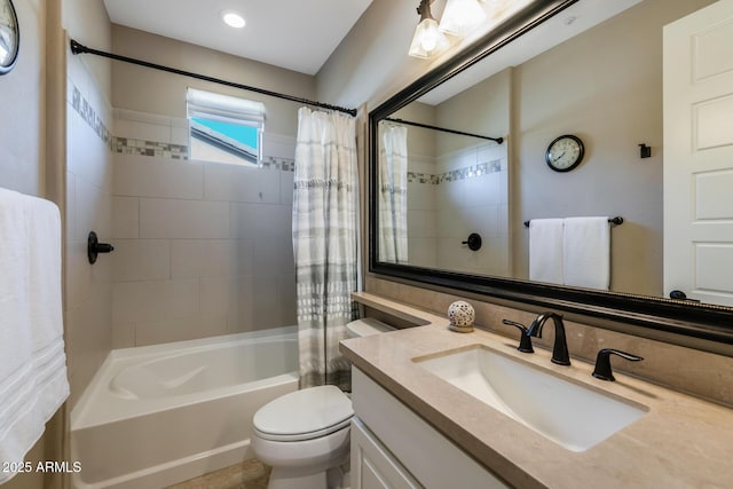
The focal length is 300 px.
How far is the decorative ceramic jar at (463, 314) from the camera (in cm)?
110.6
